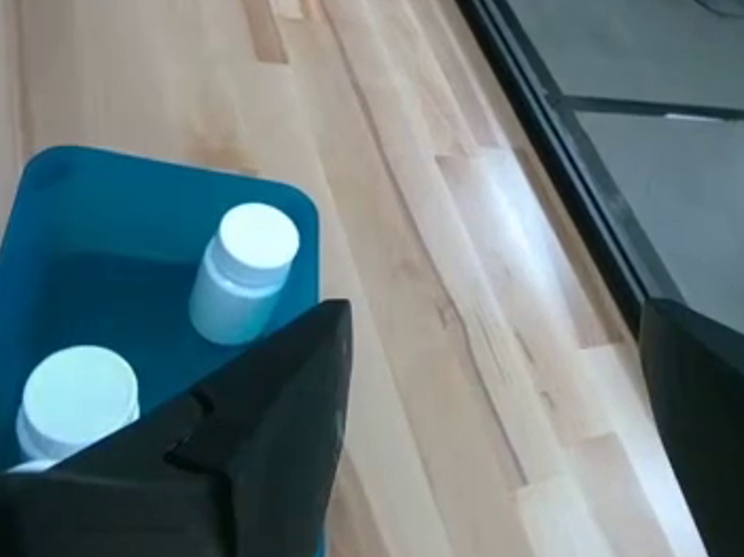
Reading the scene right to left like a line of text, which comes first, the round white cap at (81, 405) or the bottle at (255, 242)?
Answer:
the bottle
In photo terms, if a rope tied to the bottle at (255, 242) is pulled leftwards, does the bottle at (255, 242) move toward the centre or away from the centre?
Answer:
away from the centre
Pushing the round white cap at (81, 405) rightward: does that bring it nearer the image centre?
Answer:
yes
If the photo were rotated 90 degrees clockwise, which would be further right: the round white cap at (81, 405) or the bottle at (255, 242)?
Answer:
the bottle
